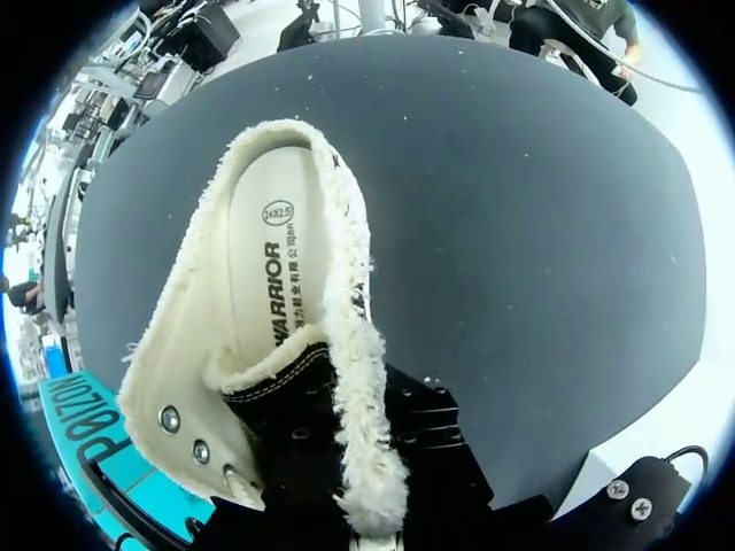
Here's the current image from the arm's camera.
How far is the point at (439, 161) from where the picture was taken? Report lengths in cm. 12.6 centimeters
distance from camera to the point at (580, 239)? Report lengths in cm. 12.1 centimeters
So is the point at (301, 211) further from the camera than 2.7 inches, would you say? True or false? true
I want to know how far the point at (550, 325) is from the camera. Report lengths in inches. 4.8 inches
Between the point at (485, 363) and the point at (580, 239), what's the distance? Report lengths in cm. 11.0 centimeters
